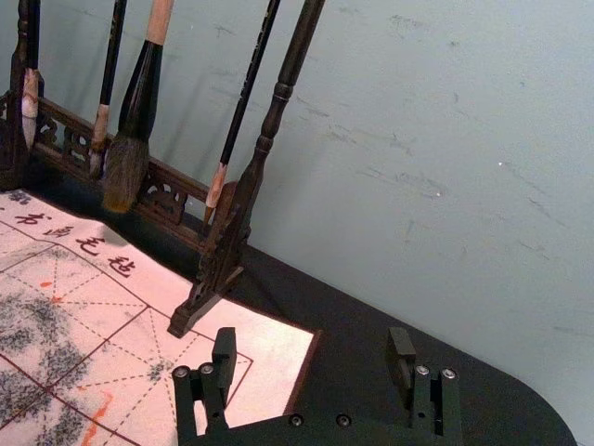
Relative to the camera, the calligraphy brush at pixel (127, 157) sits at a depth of 29 centimetres.
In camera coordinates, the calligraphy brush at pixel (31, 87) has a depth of 32 centimetres.
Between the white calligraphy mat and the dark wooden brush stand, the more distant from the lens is the dark wooden brush stand.
